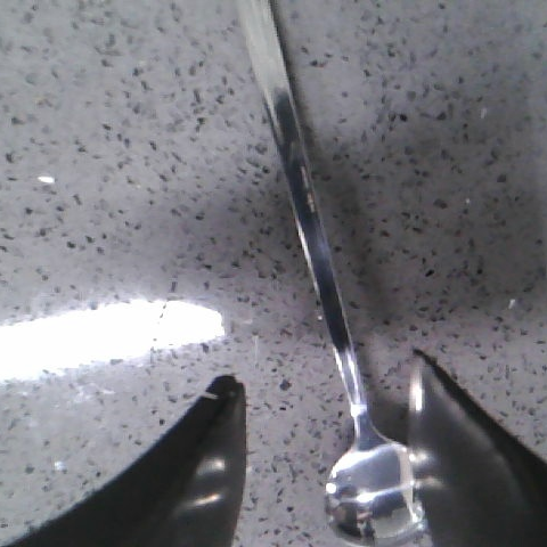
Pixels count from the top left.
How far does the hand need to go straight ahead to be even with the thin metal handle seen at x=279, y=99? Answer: 64 mm
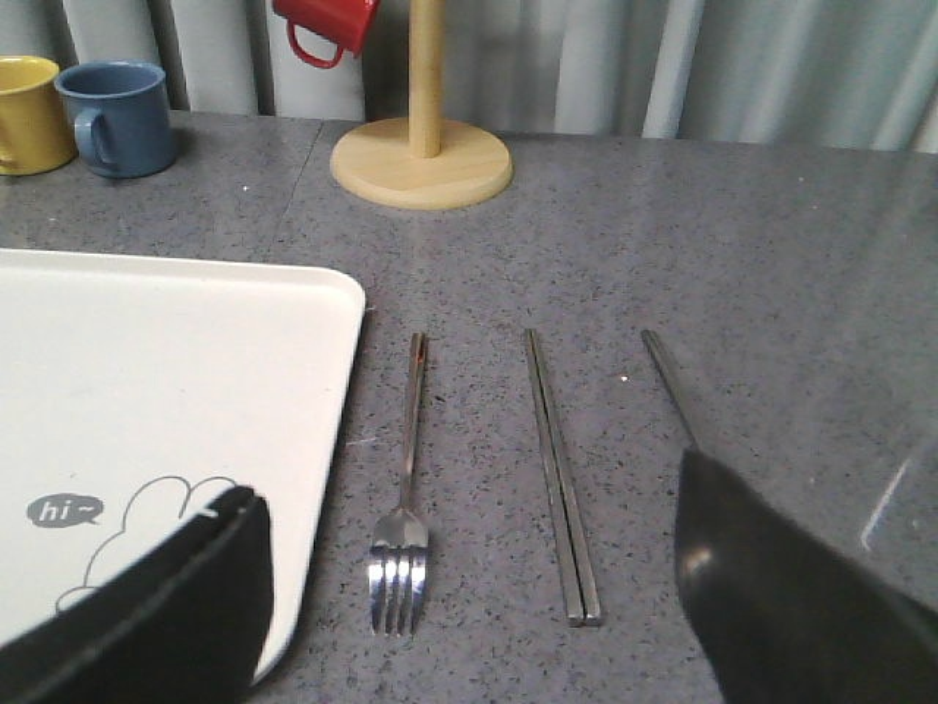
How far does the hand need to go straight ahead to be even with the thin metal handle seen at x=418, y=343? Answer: 291 mm
